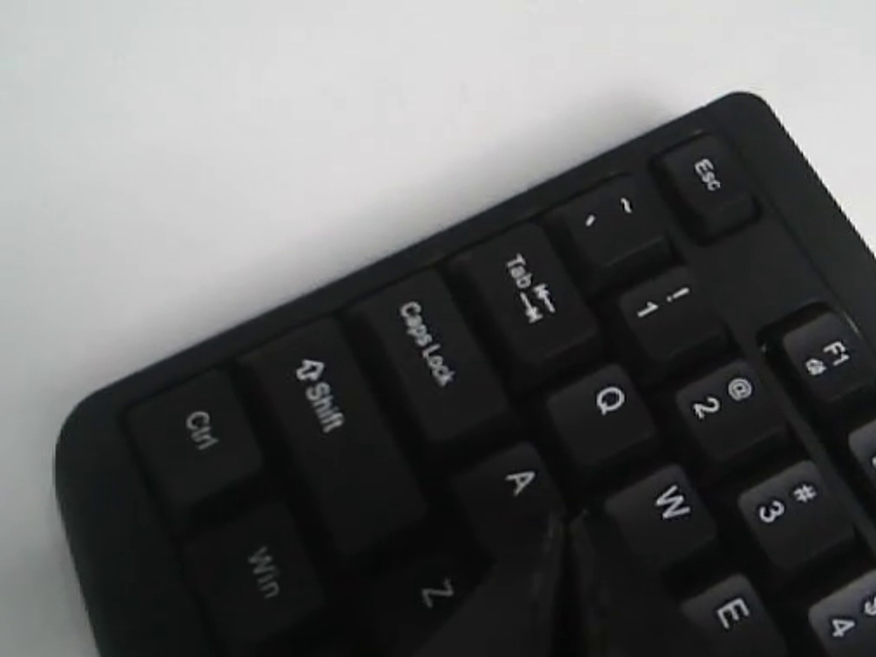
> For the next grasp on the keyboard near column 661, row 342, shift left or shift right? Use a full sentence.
Relative to my fingers, the keyboard near column 661, row 342 is on my right.
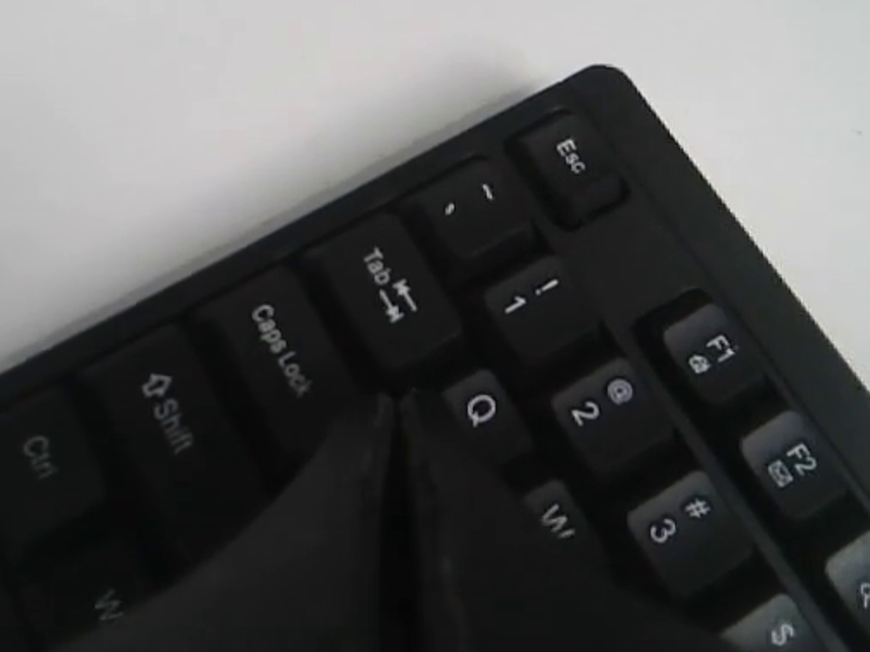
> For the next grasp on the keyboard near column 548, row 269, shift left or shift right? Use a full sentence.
Relative to my fingers, the keyboard near column 548, row 269 is on my right.
